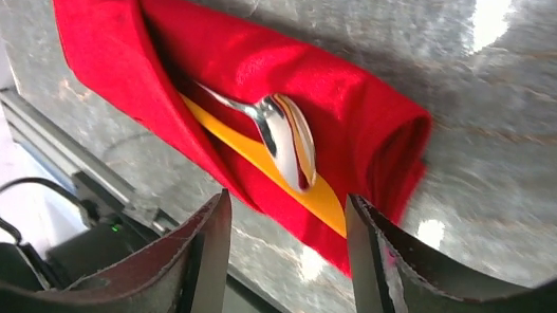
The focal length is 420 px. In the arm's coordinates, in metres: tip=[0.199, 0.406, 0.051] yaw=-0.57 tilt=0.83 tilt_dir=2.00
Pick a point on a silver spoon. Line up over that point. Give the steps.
Silver spoon: at (280, 123)
Where the gripper would land: (326, 180)
Offset right in the picture ~ -0.021 m
Offset up in the picture ~ 0.020 m
Picture right, in the arm's axes = (cos(yaw), sin(yaw)) = (cos(-0.57), sin(-0.57)) = (0.842, -0.540)
Picture up, in the arm's axes = (-sin(yaw), cos(yaw)) = (0.540, 0.842)
Move = offset right * picture right + offset up * picture up = -0.021 * (0.842, -0.540) + 0.020 * (0.540, 0.842) = (-0.007, 0.028) m
Target = tip + move = (0.199, 0.406) + (-0.007, 0.028) = (0.192, 0.434) m
Distance to move = sqrt((-0.007)**2 + 0.028**2) = 0.029 m
Lined up before moving (within 0.02 m)? 0.029 >= 0.02, so no
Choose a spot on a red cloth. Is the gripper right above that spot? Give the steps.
Red cloth: at (134, 39)
Where the gripper would land: (326, 180)
Offset right in the picture ~ -0.111 m
Offset up in the picture ~ 0.043 m
Picture right, in the arm's axes = (cos(yaw), sin(yaw)) = (cos(-0.57), sin(-0.57)) = (0.842, -0.540)
Picture up, in the arm's axes = (-sin(yaw), cos(yaw)) = (0.540, 0.842)
Move = offset right * picture right + offset up * picture up = -0.111 * (0.842, -0.540) + 0.043 * (0.540, 0.842) = (-0.070, 0.096) m
Target = tip + move = (0.199, 0.406) + (-0.070, 0.096) = (0.129, 0.502) m
Distance to move = sqrt((-0.070)**2 + 0.096**2) = 0.119 m
Lined up (within 0.02 m)? 0.119 >= 0.02, so no
